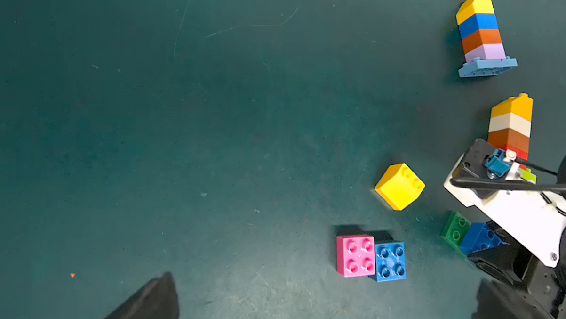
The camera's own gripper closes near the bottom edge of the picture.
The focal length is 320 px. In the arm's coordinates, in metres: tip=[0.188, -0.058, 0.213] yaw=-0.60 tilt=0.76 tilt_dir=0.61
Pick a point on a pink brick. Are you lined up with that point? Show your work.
Pink brick: at (354, 246)
Going straight down, the gripper lands at: (256, 235)
Error right in the picture ≈ 0.088 m
Error up in the picture ≈ -0.010 m
Picture right, in the arm's axes = (cos(yaw), sin(yaw)) = (cos(-0.60), sin(-0.60)) = (0.825, -0.565)
Picture up, in the arm's axes = (-sin(yaw), cos(yaw)) = (0.565, 0.825)
Move = error right · picture right + error up · picture up = 0.088 · (0.825, -0.565) + (-0.010) · (0.565, 0.825) = (0.067, -0.058) m
Target = tip + move = (0.188, -0.058) + (0.067, -0.058) = (0.255, -0.116) m
Distance to move = √(0.067² + (-0.058)²) = 0.089 m
Lined up (within 0.02 m)? 0.089 ≥ 0.02, so no
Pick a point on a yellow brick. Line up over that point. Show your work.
Yellow brick: at (399, 187)
Going straight down, the gripper lands at: (256, 235)
Error right in the picture ≈ 0.133 m
Error up in the picture ≈ 0.040 m
Picture right, in the arm's axes = (cos(yaw), sin(yaw)) = (cos(-0.60), sin(-0.60)) = (0.825, -0.565)
Picture up, in the arm's axes = (-sin(yaw), cos(yaw)) = (0.565, 0.825)
Move = error right · picture right + error up · picture up = 0.133 · (0.825, -0.565) + 0.040 · (0.565, 0.825) = (0.132, -0.042) m
Target = tip + move = (0.188, -0.058) + (0.132, -0.042) = (0.320, -0.100) m
Distance to move = √(0.132² + (-0.042)²) = 0.139 m
Lined up before moving (within 0.02 m)? 0.139 ≥ 0.02, so no
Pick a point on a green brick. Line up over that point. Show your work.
Green brick: at (455, 230)
Going straight down, the gripper lands at: (256, 235)
Error right in the picture ≈ 0.206 m
Error up in the picture ≈ -0.002 m
Picture right, in the arm's axes = (cos(yaw), sin(yaw)) = (cos(-0.60), sin(-0.60)) = (0.825, -0.565)
Picture up, in the arm's axes = (-sin(yaw), cos(yaw)) = (0.565, 0.825)
Move = error right · picture right + error up · picture up = 0.206 · (0.825, -0.565) + (-0.002) · (0.565, 0.825) = (0.169, -0.118) m
Target = tip + move = (0.188, -0.058) + (0.169, -0.118) = (0.357, -0.176) m
Distance to move = √(0.169² + (-0.118)²) = 0.206 m
Lined up before moving (within 0.02 m)? 0.206 ≥ 0.02, so no
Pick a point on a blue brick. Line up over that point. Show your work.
Blue brick: at (389, 252)
Going straight down, the gripper lands at: (256, 235)
Error right in the picture ≈ 0.126 m
Error up in the picture ≈ -0.018 m
Picture right, in the arm's axes = (cos(yaw), sin(yaw)) = (cos(-0.60), sin(-0.60)) = (0.825, -0.565)
Picture up, in the arm's axes = (-sin(yaw), cos(yaw)) = (0.565, 0.825)
Move = error right · picture right + error up · picture up = 0.126 · (0.825, -0.565) + (-0.018) · (0.565, 0.825) = (0.094, -0.086) m
Target = tip + move = (0.188, -0.058) + (0.094, -0.086) = (0.282, -0.144) m
Distance to move = √(0.094² + (-0.086)²) = 0.127 m
Lined up before moving (within 0.02 m)? 0.127 ≥ 0.02, so no
